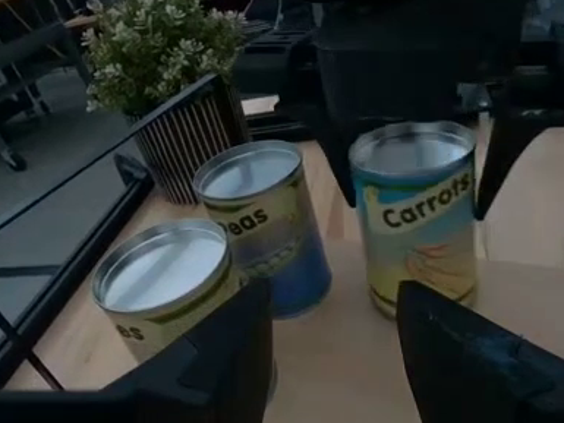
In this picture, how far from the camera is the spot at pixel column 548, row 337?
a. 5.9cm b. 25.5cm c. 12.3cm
b

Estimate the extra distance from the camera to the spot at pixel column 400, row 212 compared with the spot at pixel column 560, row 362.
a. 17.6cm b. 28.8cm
a

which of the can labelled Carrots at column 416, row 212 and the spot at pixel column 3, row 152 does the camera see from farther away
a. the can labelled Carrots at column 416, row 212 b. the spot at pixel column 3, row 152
b

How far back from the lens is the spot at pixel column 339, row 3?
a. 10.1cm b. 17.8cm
b

